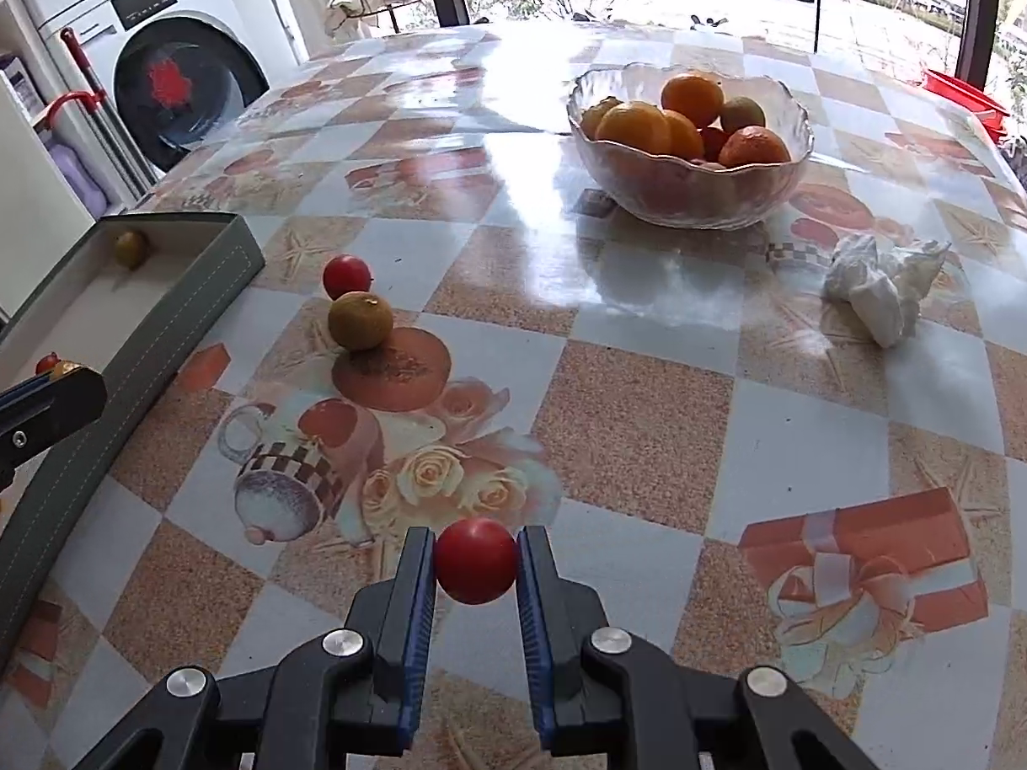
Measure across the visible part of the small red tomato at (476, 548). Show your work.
True size ≈ 2.0 cm
Endpoints: (476, 517), (476, 605)
Size in the image = 605 − 517 = 88 px
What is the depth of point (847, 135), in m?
0.25
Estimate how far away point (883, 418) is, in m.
0.15
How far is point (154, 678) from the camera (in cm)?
15.0
